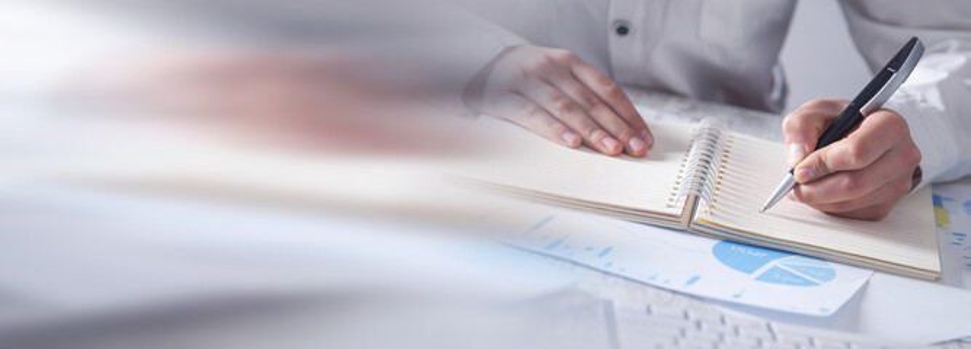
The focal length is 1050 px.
How much length does the black pen near [861, 106] have? -> Approximately 157 millimeters.
